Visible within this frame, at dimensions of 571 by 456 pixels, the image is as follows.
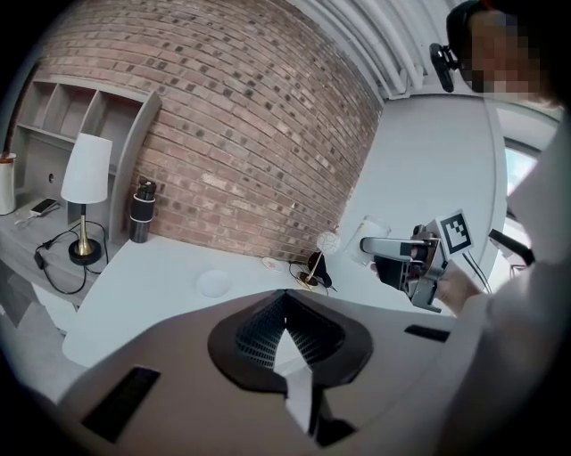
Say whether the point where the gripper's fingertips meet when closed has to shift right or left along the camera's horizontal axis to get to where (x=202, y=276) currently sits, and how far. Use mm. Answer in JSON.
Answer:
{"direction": "left", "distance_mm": 316}

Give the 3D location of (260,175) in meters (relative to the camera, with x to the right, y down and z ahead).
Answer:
(-0.126, -0.265, 0.683)

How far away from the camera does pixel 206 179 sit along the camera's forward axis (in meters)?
0.564

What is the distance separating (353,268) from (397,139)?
48.27 inches

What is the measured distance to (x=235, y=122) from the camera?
527 mm

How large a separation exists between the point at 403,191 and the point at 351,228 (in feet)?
1.675

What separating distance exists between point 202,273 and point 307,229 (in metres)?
0.740

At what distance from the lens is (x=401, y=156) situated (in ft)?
2.800

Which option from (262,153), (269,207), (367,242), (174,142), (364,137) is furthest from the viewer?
(364,137)

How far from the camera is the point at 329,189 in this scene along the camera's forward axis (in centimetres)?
96.4

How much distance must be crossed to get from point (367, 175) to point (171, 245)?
148.8cm

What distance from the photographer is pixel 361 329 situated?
50mm

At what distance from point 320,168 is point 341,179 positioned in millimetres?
245

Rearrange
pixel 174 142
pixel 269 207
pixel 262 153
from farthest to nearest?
1. pixel 269 207
2. pixel 262 153
3. pixel 174 142

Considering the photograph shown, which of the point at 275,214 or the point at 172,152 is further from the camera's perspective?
the point at 275,214

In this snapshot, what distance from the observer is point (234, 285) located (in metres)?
0.519

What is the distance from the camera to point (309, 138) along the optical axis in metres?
0.737

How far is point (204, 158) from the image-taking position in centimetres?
52.5

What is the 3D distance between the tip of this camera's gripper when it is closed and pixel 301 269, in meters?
0.923

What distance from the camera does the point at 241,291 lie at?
1.655 ft

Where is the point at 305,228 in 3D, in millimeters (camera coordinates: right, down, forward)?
(160, 20, 981)

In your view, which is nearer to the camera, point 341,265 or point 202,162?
point 202,162

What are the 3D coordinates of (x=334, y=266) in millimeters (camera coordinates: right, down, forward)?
(424, 347, 1071)

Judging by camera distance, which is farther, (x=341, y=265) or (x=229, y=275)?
(x=341, y=265)

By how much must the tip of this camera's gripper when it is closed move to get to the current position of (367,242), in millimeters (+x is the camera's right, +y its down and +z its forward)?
(122, -27, 80)

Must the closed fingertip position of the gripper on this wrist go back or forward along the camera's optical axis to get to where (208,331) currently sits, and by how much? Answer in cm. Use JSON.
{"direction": "back", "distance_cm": 6.2}

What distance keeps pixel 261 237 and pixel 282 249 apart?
19.9cm
